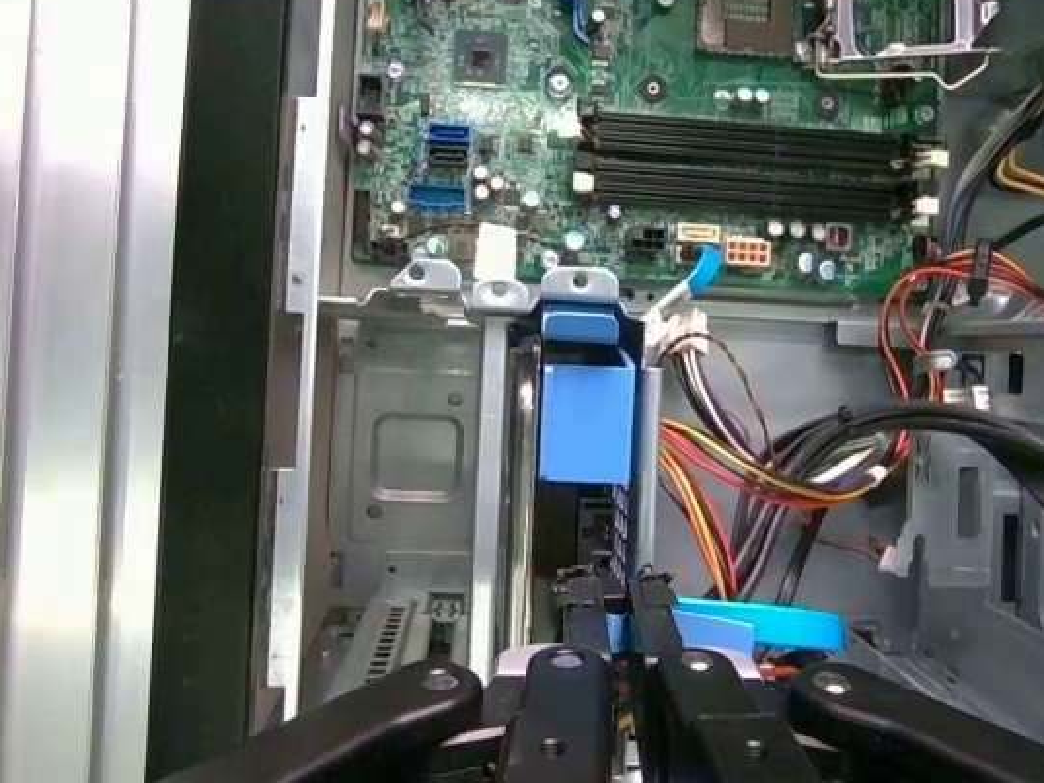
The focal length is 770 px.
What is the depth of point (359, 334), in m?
0.318
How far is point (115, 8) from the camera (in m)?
0.319
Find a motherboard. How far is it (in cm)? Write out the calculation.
Location: (593, 22)
Opposite edges: (362, 45), (922, 74)
Size in pixels = sqrt((922 - 362)^2 + (74 - 45)^2) = 561 px
Physical size: about 22.8 cm
Depth = focal length * physical size / size in pixels = 770 * 22.8 / 561 = 31.3 cm
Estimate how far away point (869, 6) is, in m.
0.329
